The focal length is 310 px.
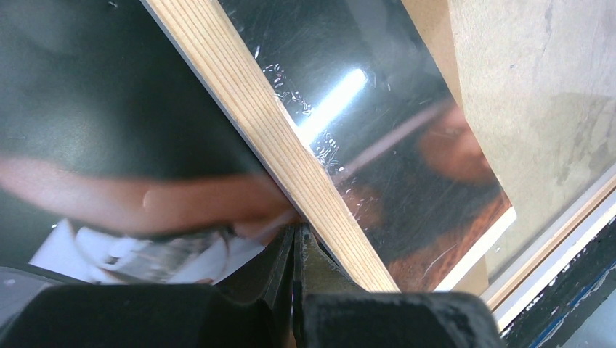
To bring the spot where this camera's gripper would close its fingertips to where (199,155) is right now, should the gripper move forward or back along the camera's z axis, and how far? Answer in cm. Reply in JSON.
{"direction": "back", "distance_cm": 2.4}

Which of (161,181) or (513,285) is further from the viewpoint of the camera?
(513,285)

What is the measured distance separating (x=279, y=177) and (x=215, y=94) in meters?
0.042

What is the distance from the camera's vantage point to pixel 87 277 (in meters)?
0.122

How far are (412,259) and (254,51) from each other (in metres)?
0.154

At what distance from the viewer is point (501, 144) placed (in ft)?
0.668

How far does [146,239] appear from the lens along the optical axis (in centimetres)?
12.7

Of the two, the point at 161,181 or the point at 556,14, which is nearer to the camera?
the point at 161,181

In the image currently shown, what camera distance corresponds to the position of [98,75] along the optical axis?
103mm

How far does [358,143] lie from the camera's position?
0.152 metres

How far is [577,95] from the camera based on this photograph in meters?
0.221

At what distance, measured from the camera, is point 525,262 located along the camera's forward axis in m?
0.253

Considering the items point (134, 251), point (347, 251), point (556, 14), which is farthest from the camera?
point (556, 14)

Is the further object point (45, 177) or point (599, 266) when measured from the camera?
point (599, 266)

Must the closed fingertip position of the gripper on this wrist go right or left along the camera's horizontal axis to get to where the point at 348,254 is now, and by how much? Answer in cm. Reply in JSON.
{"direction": "right", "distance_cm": 2.6}

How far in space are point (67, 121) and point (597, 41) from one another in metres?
0.304

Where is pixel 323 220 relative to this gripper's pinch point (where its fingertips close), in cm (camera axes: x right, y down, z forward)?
(1.3, -0.4, 0.1)

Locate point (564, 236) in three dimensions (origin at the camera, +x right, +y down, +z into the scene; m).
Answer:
(0.216, 0.051, 0.265)

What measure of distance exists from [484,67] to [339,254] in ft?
0.436

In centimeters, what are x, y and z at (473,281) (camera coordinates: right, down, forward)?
(12.1, 7.9, 23.4)

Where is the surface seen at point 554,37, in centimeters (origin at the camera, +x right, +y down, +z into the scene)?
(15.0, -8.7, 19.1)

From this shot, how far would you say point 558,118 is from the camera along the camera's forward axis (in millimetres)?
220

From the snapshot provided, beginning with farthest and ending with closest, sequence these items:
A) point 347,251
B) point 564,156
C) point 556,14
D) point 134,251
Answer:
point 564,156, point 556,14, point 347,251, point 134,251

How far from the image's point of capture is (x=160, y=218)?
12.7 centimetres

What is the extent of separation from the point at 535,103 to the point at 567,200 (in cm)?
11.4

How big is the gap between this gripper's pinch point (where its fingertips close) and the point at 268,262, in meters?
0.055

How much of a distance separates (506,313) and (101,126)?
0.950ft
